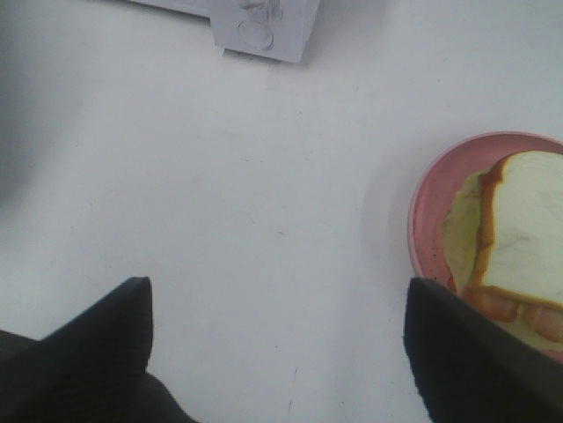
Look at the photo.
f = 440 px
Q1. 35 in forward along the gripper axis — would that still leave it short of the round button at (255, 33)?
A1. no

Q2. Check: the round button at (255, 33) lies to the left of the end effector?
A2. yes

